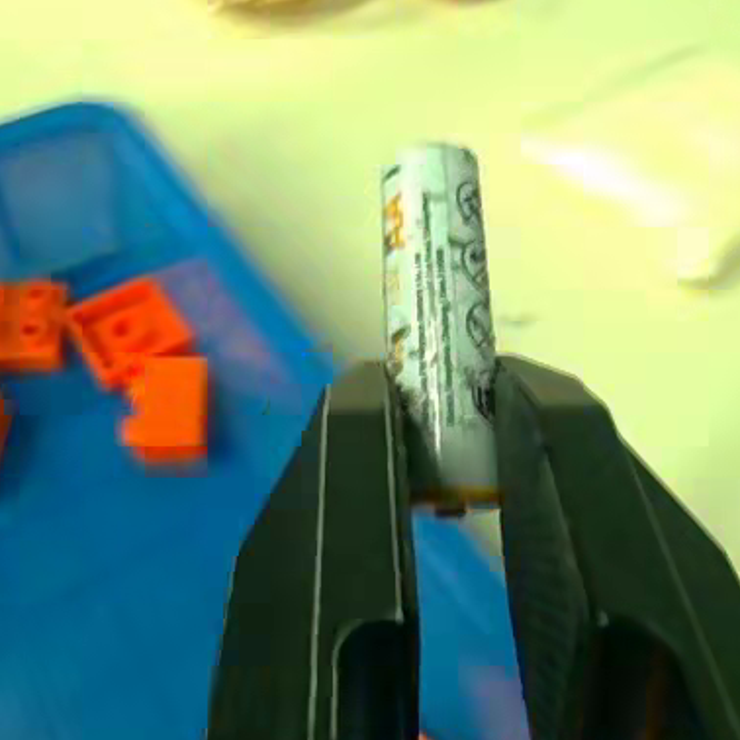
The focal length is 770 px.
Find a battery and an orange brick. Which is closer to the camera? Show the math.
Battery: pixel (439, 322), depth ~ 9.9 cm
Orange brick: pixel (12, 331), depth ~ 24.9 cm
Depths: 9.9 < 24.9
Closer: battery
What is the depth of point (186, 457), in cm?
23.1
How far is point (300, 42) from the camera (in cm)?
37.6
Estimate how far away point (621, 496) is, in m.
0.067
